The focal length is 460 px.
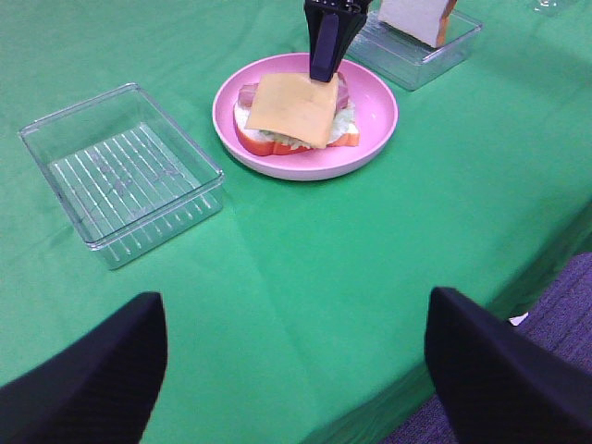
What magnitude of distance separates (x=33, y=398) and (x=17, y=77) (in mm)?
663

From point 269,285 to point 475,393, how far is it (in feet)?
1.050

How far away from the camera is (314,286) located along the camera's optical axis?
40.6 centimetres

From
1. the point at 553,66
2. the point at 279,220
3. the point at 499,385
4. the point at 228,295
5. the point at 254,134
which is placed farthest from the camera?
the point at 553,66

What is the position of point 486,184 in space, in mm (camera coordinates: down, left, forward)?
(-18, -203, 486)

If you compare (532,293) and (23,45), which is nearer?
(532,293)

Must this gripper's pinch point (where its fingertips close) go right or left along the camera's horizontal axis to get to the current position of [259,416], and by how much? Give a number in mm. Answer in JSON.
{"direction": "left", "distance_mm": 25}

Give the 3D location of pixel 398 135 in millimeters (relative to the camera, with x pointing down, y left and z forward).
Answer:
(-78, -122, 536)

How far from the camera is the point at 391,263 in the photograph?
42.2cm

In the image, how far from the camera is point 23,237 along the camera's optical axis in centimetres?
44.2

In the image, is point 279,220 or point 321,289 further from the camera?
point 279,220

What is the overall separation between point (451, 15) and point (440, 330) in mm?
616

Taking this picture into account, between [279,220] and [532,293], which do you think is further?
[532,293]

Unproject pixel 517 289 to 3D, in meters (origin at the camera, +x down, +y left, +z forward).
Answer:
(0.085, -0.219, 0.451)

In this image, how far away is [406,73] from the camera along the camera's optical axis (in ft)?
1.907

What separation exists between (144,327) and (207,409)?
0.885 ft

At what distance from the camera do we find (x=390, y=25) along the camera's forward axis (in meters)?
0.683

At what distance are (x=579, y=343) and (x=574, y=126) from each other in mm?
817

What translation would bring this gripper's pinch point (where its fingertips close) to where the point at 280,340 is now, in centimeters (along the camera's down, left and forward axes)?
(8.2, 1.1, 25.3)

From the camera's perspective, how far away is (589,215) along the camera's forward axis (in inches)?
19.49

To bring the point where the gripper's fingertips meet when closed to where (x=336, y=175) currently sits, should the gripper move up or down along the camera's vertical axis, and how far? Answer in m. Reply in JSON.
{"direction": "up", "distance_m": 0.059}

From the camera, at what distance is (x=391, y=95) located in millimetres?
533

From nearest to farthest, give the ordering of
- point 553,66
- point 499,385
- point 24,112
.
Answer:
point 499,385
point 24,112
point 553,66

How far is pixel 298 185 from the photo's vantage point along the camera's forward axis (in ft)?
1.589

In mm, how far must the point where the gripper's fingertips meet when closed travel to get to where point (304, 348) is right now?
264

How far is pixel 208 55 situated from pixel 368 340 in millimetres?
459

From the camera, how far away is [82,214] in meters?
0.460
